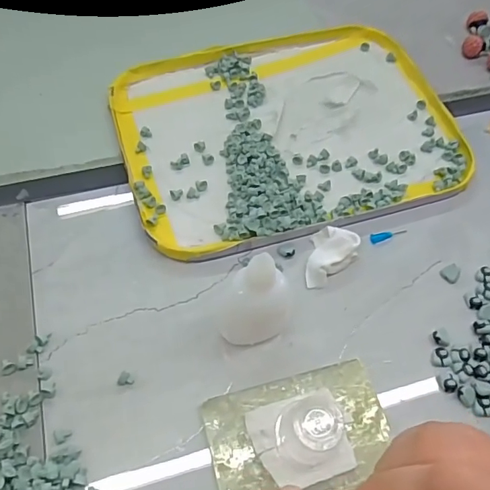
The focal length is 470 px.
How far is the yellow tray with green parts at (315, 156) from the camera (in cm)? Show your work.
Opposite edges: (128, 184), (444, 103)
Physical size ≈ 27.5 cm
Size in pixels = √((444 − 128)² + (184 − 103)²) = 326 px
Distance from the camera = focal length × physical size ÷ size in pixels = 470 × 27.5 ÷ 326 = 39.6 cm
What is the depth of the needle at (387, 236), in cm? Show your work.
Opposite edges: (369, 239), (406, 231)
Physical size ≈ 2.9 cm
Size in pixels = √((406 − 369)² + (239 − 231)²) = 38 px
Distance from the camera = focal length × physical size ÷ size in pixels = 470 × 2.9 ÷ 38 = 35.9 cm
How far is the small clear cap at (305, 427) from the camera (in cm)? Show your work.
Opposite edges: (316, 391), (316, 464)
Physical size ≈ 4.0 cm
Size in pixels = 464 − 391 = 73 px
Distance from the camera = focal length × physical size ÷ size in pixels = 470 × 4.0 ÷ 73 = 25.8 cm
